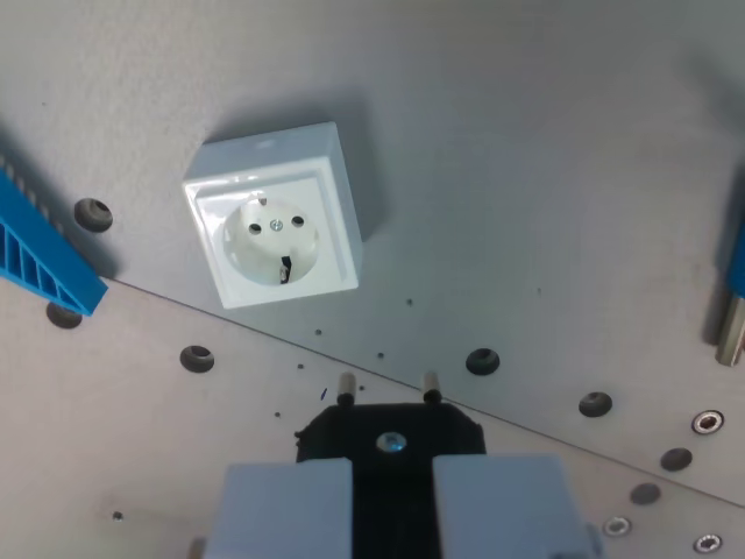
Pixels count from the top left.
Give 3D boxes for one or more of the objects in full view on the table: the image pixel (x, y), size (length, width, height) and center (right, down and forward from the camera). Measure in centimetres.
white power socket: [274, 213]; [6.2, 6.1, 5.1]; [-3.9, -3.0, 31.1] cm

